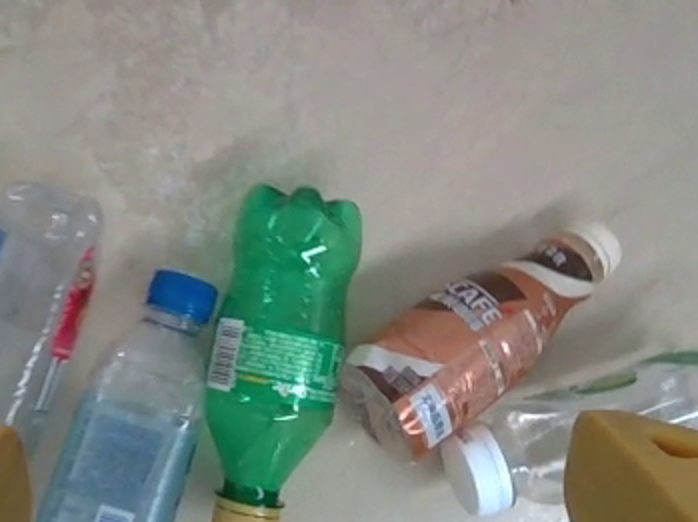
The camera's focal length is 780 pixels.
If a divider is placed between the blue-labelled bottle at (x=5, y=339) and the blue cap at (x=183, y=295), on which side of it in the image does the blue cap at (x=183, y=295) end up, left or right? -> right
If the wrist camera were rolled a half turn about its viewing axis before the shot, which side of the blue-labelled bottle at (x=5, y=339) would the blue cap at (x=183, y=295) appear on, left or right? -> left
